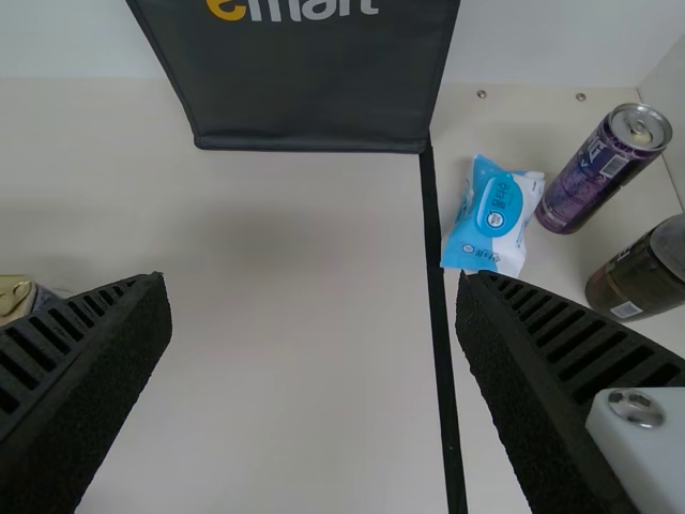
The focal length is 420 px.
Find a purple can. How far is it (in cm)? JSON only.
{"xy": [634, 134], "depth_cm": 37.0}
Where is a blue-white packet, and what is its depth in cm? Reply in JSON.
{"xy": [500, 198], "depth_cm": 45.1}
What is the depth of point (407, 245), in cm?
48.9
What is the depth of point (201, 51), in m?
0.42
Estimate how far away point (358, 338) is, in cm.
44.2
